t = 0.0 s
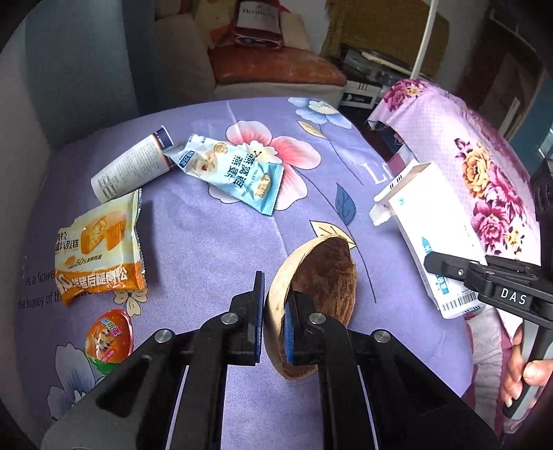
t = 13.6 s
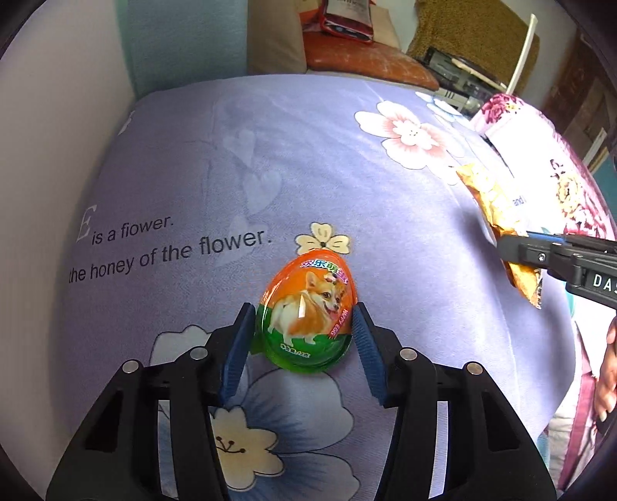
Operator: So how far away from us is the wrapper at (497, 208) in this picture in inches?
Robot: 4.9
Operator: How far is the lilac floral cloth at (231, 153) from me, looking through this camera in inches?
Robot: 8.2
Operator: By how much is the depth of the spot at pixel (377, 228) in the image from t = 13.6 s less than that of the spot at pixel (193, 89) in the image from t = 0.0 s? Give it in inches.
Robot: 19.9
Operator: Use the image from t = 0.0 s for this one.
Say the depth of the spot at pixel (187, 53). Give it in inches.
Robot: 21.5
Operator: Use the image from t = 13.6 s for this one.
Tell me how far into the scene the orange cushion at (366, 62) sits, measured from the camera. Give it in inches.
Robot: 27.0
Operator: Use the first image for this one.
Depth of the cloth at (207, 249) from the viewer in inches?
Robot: 7.8
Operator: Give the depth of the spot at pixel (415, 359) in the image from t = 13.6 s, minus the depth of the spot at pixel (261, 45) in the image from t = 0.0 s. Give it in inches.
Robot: -27.8
